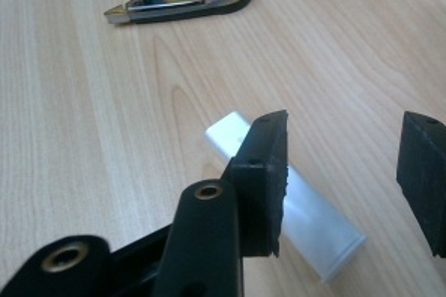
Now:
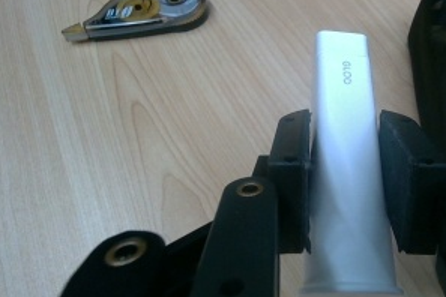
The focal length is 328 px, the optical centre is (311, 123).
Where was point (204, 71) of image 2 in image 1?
[248, 54]
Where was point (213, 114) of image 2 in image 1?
[258, 101]
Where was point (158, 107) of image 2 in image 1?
[199, 92]
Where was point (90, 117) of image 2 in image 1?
[130, 102]
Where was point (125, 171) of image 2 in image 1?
[163, 160]
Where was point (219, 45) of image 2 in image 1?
[264, 28]
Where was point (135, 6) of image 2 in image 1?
out of view
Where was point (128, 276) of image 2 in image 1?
on the gripper
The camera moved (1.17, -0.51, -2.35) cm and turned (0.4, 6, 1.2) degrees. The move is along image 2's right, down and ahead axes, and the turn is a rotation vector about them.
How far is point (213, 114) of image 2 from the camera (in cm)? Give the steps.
Same point in image 1: (258, 101)
Lens distortion: small
With the camera's turn undone = (258, 101) rotated by (-0.4, -6, -1.2) degrees = (222, 104)
Disparity in y = 104 − 114 = -10 px
Pixels from centre = 104 − 123 = -19 px
Depth = (focal length × move down − pixels from centre × move ahead) / disparity = (328 × (-0.51) − (-19) × (-2.35)) / (-10) = (-167.28 − 44.65) / (-10) = -211.93 / (-10) = 21.2 cm
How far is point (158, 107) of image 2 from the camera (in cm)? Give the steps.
Same point in image 1: (199, 92)
Lens distortion: small
With the camera's turn undone = (199, 92) rotated by (-0.4, -6, -1.2) degrees = (159, 96)
Disparity in y = 96 − 107 = -11 px
Pixels from centre = 96 − 123 = -27 px
Depth = (focal length × move down − pixels from centre × move ahead) / disparity = (328 × (-0.51) − (-27) × (-2.35)) / (-11) = (-167.28 − 63.45) / (-11) = -230.73 / (-11) = 21.0 cm
